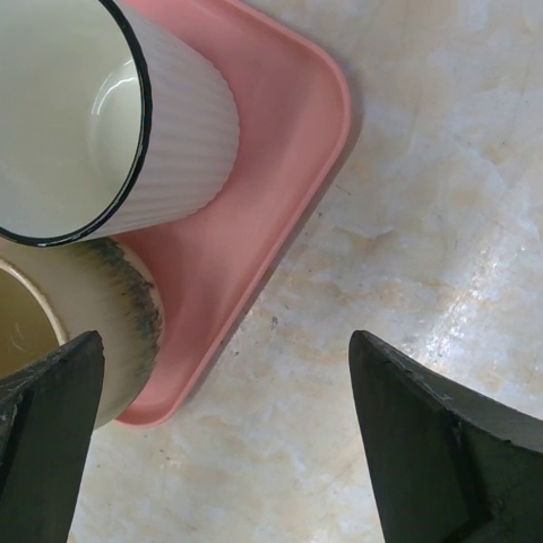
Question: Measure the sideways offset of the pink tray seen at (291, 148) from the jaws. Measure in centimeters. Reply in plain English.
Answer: Probably 2.9 centimeters right.

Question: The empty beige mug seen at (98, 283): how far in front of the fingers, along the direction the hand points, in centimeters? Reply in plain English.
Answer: Roughly 4.5 centimeters ahead of the tips.

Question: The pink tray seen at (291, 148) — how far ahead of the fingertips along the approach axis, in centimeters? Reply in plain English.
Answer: 11.4 centimeters.

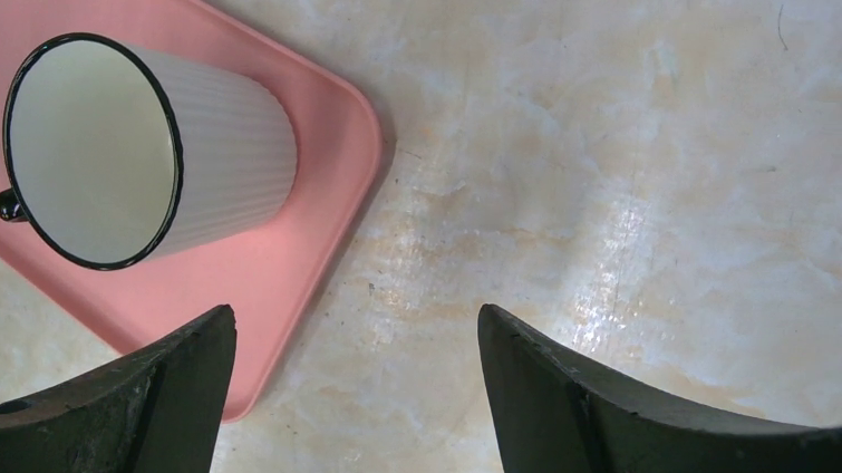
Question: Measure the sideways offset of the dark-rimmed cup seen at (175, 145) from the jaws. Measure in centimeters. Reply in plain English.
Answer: Probably 6.4 centimeters left.

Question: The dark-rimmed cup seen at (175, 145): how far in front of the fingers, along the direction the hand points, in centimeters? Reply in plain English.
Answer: Roughly 5.5 centimeters ahead of the tips.

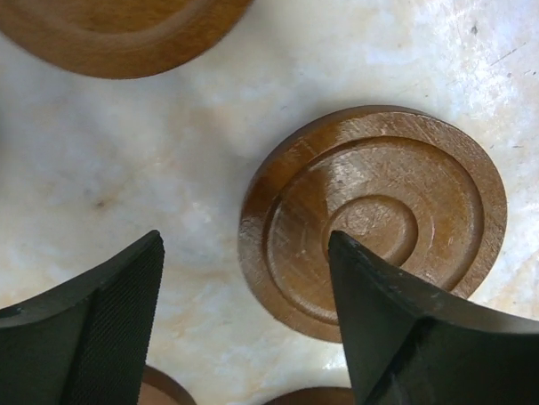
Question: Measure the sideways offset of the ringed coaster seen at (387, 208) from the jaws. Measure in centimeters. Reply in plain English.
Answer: Probably 5.8 centimeters right.

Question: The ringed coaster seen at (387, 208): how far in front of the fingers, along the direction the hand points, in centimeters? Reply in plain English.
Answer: Roughly 1.5 centimeters ahead of the tips.

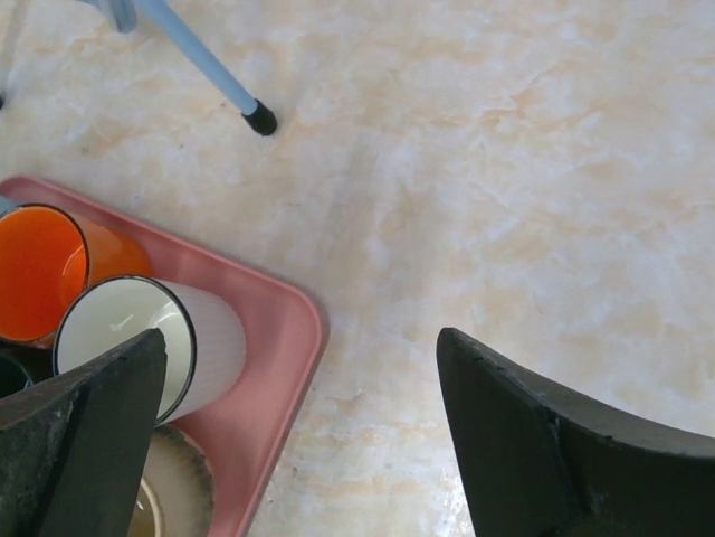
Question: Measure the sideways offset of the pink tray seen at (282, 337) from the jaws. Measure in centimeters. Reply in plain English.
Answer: Probably 1.9 centimeters left.

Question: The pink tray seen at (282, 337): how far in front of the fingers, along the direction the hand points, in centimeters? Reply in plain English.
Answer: Roughly 11.1 centimeters ahead of the tips.

